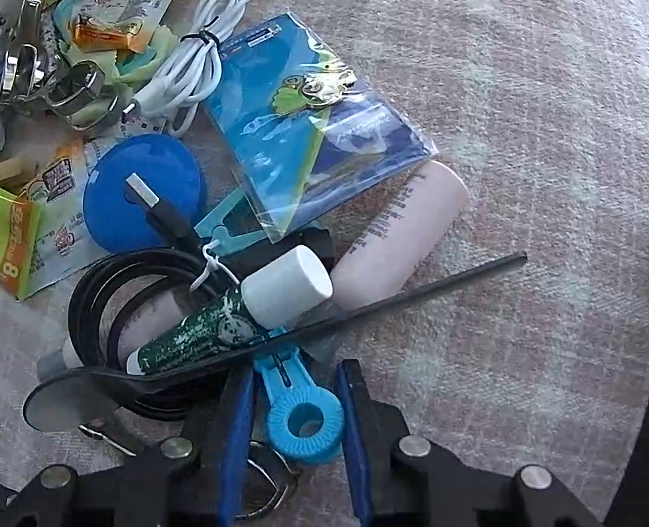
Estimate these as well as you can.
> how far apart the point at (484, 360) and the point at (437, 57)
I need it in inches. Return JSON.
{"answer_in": 4.7}
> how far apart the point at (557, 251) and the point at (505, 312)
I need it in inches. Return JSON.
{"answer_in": 1.2}
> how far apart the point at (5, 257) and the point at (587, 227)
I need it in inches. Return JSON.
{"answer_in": 9.6}
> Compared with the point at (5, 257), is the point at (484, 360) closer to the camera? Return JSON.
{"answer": true}
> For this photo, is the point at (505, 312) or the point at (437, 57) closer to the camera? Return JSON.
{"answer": "point at (505, 312)"}
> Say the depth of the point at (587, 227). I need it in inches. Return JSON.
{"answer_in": 5.0}
